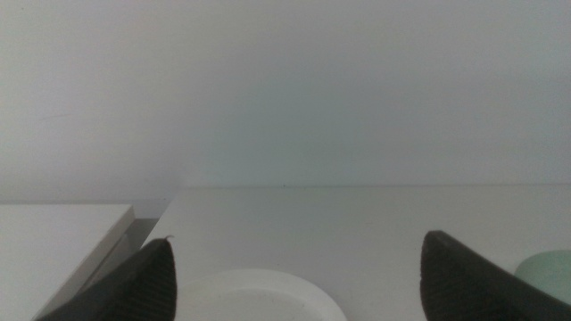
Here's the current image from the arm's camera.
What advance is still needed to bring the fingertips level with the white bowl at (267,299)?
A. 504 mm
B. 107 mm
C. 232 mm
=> C
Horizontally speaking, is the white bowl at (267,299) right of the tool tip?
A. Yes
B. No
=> B
